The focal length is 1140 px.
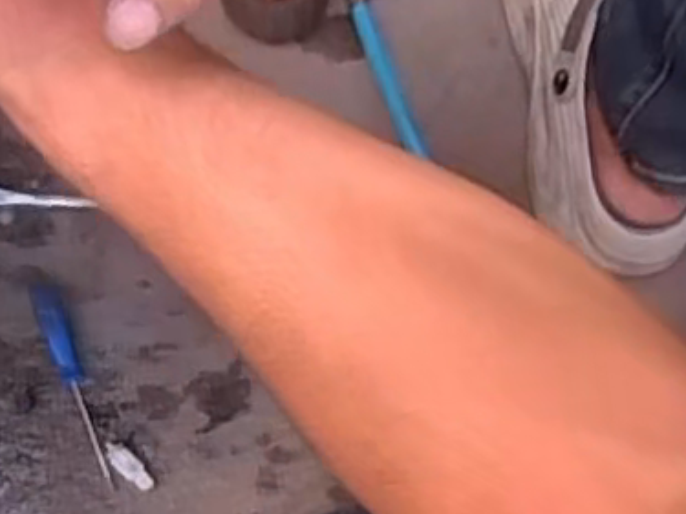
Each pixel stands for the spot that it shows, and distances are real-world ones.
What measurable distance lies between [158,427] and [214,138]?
1.208 ft

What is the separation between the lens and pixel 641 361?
31.8 cm

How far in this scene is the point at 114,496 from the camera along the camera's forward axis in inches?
26.22

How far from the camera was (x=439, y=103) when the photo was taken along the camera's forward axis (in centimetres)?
84.0

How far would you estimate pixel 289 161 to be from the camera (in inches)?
13.68

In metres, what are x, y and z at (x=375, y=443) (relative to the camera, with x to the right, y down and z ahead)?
(0.008, 0.050, 0.305)

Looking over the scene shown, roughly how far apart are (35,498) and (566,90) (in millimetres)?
414

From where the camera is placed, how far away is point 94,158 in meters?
0.36

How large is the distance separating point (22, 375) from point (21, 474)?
6.0cm

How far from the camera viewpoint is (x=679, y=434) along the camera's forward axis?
0.30 m

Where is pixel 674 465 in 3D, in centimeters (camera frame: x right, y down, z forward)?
(8.0, 5.2, 29.0)

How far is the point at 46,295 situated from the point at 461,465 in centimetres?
46.2

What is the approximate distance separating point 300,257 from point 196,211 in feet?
0.13

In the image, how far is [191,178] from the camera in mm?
352

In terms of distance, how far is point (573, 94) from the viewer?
0.75 meters

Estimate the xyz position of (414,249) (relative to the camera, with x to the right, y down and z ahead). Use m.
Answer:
(0.019, -0.001, 0.329)

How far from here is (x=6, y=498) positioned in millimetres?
652

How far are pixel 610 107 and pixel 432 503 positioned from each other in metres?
0.45
